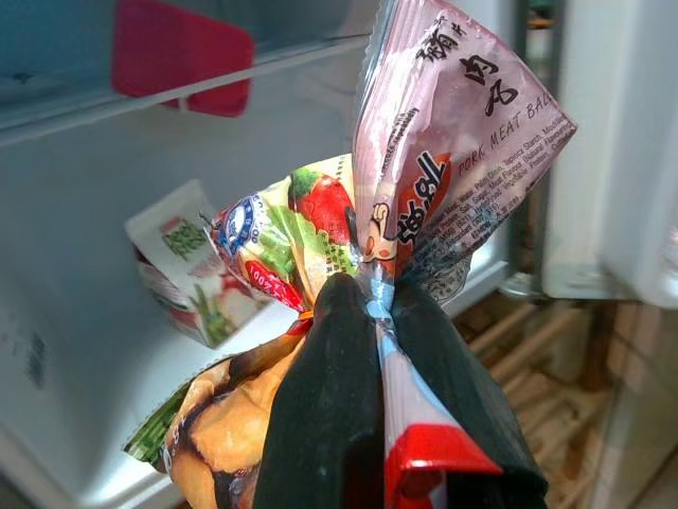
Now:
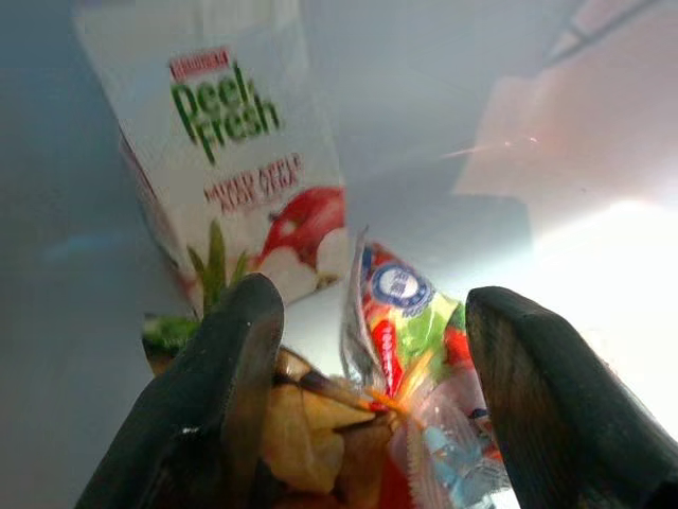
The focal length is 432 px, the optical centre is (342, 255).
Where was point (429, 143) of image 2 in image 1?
hidden
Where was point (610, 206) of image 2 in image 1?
hidden
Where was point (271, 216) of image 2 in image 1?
[220, 275]
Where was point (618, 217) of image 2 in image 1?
hidden
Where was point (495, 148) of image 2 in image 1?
hidden
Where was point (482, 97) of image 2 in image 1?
hidden
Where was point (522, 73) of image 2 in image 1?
hidden
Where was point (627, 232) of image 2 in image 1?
hidden
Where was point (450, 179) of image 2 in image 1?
hidden
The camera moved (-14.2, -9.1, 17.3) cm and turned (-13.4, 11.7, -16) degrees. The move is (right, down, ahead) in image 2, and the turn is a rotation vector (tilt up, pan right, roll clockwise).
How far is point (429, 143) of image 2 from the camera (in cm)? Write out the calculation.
In image 1: hidden, so can't triangulate
Depth ~ 26.8 cm
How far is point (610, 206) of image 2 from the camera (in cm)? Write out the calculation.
In image 1: hidden, so can't triangulate
Depth ~ 27.6 cm
